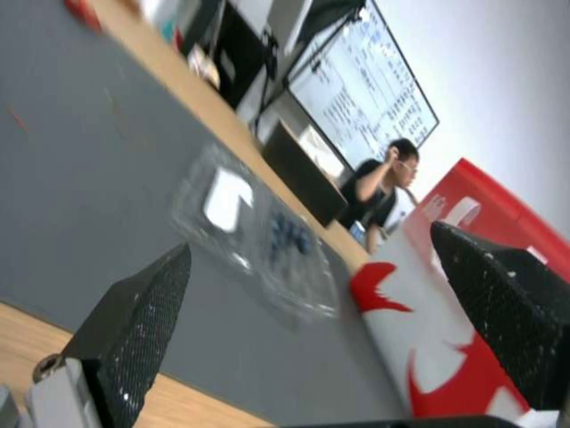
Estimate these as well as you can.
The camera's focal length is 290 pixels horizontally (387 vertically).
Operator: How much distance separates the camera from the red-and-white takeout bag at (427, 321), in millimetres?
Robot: About 465 millimetres.
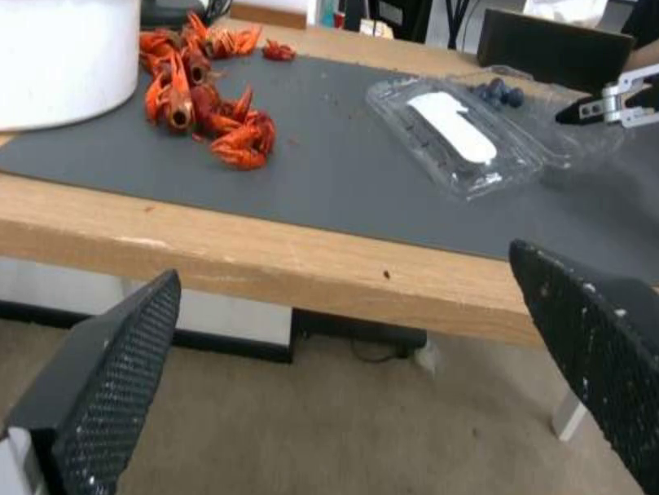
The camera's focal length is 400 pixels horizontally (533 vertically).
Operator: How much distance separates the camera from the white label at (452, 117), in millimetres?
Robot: About 413 millimetres.
